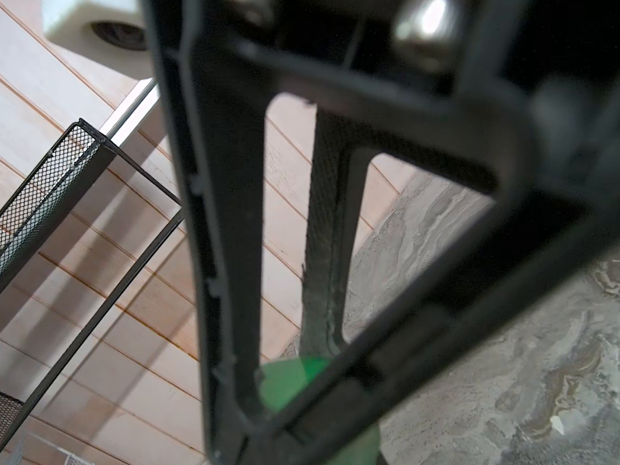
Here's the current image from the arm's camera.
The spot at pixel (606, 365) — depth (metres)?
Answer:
0.246 m
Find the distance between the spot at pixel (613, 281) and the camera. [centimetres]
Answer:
27.8 cm
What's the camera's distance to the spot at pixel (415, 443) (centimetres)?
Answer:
30.8 cm
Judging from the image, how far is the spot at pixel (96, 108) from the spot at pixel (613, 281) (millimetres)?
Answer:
574 mm
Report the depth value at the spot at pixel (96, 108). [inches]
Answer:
18.5 in
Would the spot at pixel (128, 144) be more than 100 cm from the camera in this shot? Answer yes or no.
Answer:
no
